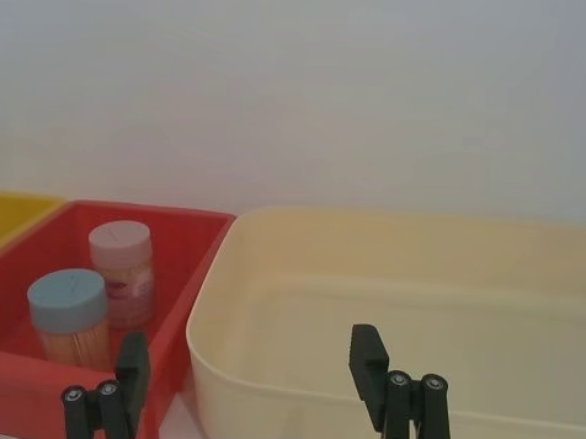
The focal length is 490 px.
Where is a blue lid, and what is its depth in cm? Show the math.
Pixel: (67, 300)
Edges: (30, 308), (105, 295)
Apparent size = √((105 − 30)² + (308 − 295)²) = 76 px
True size ≈ 4.6 cm
Depth = focal length × true size / apparent size = 490 × 4.6 / 76 = 29.7 cm
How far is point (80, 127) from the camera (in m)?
0.532
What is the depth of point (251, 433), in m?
0.257
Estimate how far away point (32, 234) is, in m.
0.423
